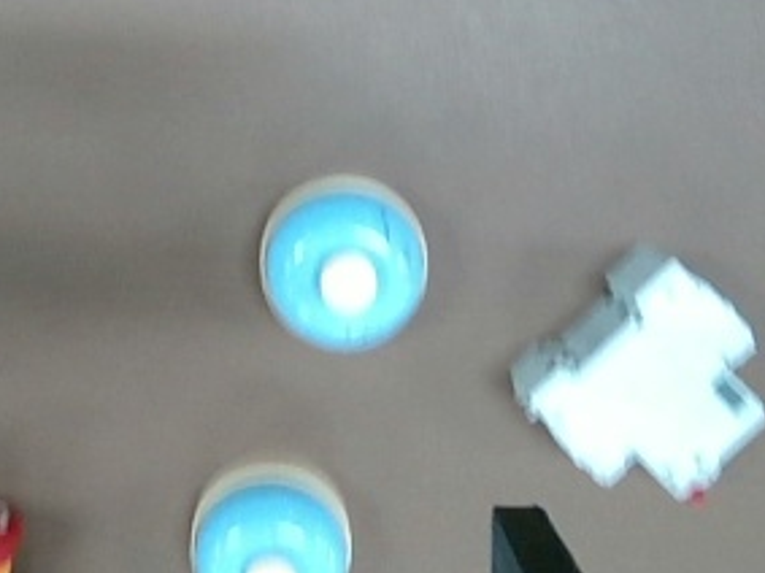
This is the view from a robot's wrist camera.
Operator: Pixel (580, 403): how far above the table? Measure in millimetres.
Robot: Relative to the table, the height of pixel (580, 403) is 35 mm.
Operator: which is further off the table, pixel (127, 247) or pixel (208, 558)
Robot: Of pixel (127, 247) and pixel (208, 558), pixel (208, 558) is higher.
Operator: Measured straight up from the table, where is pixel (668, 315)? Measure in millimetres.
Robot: Pixel (668, 315) is 36 mm above the table.
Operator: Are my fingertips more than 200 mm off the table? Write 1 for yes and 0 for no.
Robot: 1
